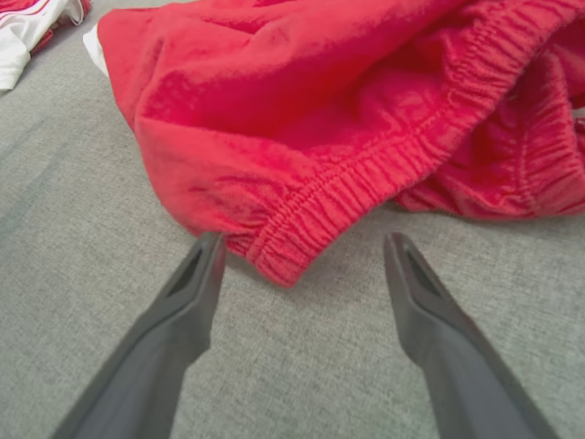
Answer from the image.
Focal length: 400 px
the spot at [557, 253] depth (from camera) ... 0.123 m.
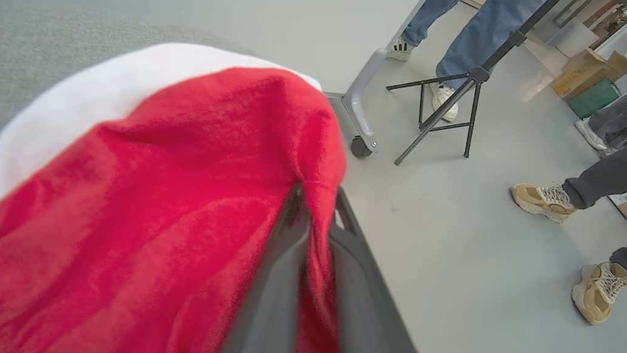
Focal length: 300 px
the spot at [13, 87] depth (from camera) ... 0.157 m.
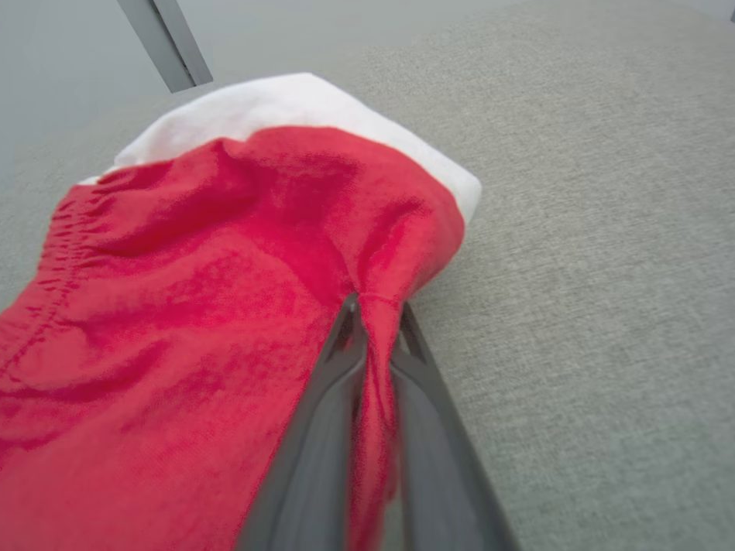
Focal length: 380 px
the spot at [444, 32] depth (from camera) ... 0.296 m.
